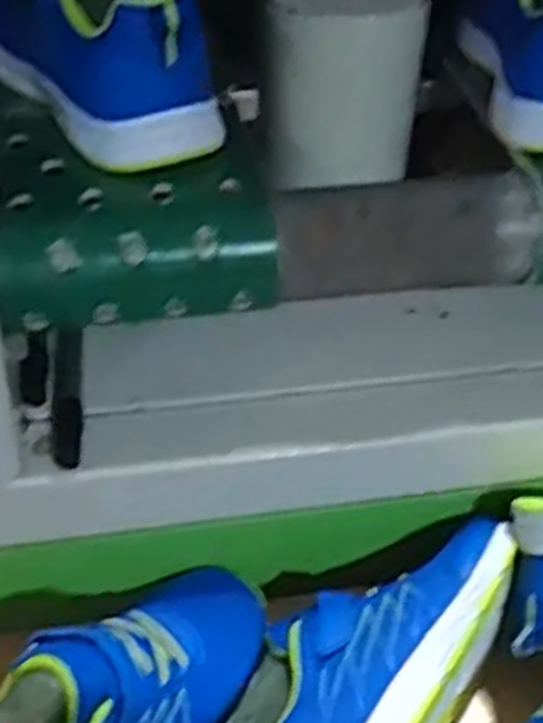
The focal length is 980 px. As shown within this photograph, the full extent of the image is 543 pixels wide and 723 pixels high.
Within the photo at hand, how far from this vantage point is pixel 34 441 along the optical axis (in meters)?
0.53

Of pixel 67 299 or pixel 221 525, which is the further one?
pixel 221 525

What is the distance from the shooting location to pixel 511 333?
623 mm

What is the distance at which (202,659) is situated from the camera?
0.53 metres

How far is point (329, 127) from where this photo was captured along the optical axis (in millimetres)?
597

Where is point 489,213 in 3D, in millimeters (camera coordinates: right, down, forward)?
(114, -77, 526)

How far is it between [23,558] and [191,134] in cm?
24.9

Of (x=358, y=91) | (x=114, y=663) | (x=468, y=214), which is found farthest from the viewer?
(x=358, y=91)

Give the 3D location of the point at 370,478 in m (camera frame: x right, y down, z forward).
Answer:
(0.057, 0.068, 0.562)

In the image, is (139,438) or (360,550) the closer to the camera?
(139,438)

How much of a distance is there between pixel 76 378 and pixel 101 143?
0.439 feet

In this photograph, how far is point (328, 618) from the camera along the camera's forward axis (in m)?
0.53

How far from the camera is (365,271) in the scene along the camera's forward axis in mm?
519

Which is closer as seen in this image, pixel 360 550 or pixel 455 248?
pixel 455 248

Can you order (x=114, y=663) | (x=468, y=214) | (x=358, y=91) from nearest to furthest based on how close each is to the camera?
(x=114, y=663), (x=468, y=214), (x=358, y=91)

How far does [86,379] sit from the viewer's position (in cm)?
55.8

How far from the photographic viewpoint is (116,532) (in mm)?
546

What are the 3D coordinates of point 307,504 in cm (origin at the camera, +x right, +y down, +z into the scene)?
(2.1, 8.4, 56.6)

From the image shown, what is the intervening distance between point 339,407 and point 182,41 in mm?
216

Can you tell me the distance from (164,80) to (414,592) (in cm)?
29.8

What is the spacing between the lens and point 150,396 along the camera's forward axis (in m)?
0.56

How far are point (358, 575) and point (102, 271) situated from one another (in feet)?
0.84

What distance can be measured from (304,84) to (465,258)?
5.54 inches
